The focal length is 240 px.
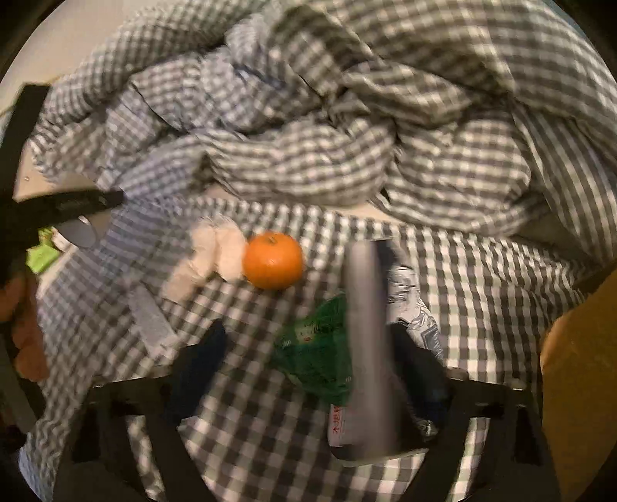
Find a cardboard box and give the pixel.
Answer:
(579, 386)

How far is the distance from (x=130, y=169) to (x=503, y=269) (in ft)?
1.843

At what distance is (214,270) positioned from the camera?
210mm

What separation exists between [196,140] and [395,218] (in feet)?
0.961

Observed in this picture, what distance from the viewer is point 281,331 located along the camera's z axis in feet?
0.608

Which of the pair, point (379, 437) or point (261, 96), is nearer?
point (379, 437)

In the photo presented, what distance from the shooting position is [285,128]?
274 millimetres

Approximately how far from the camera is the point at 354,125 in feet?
0.749

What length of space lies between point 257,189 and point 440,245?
224 mm

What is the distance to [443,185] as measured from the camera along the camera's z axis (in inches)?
8.80

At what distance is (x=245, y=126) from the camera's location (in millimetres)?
277

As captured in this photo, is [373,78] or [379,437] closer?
[379,437]

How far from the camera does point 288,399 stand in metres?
0.145

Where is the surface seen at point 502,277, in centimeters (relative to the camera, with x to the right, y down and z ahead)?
(20.8, 1.9, 19.3)

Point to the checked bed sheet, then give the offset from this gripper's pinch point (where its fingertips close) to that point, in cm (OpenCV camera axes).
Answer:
(481, 293), offset (16.9, -0.3, 5.8)

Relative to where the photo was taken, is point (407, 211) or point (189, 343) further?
point (407, 211)

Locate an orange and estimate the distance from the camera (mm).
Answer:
[272, 260], 195 mm

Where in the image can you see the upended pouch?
(366, 347)

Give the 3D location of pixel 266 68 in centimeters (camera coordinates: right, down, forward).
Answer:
(-4.4, -20.1, 19.1)

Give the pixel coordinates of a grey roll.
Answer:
(80, 231)

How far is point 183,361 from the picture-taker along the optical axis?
0.069m

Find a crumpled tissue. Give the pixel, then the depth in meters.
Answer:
[216, 254], 0.207 meters

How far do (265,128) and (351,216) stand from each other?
167 mm
